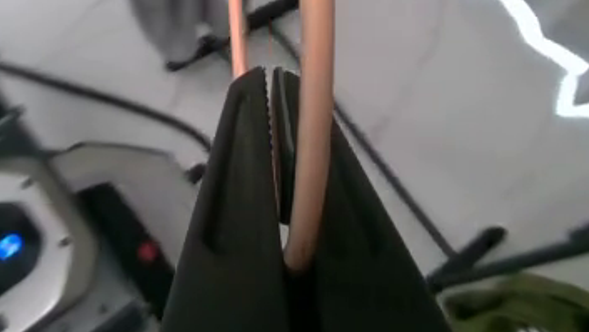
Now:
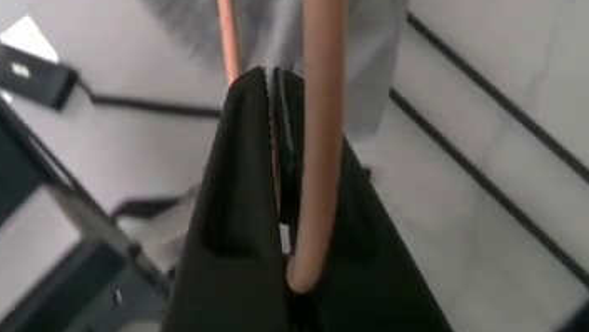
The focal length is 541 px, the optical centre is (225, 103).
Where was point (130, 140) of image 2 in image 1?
[24, 109]
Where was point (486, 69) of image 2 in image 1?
[346, 104]
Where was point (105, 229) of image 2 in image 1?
out of view
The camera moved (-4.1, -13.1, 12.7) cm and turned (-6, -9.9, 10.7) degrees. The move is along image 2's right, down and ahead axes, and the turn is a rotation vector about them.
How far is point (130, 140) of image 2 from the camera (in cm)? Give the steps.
Match in image 1: (24, 109)
Lens distortion: small
With the camera's turn undone = (24, 109) rotated by (6, 9.9, -10.7) degrees = (124, 81)
Shift in y = 81 - 140 = -59 px
Pixels from centre = 81 - 103 = -22 px
Depth = (focal length * move down - pixels from centre * move ahead) / shift = (541 * (-13.1) - (-22) * 12.7) / (-59) = (-7087.1 - (-279.4)) / (-59) = -6807.7 / (-59) = 115.4 cm
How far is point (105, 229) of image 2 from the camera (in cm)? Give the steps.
Match in image 1: out of view, so can't triangulate
Depth ≈ 40.8 cm
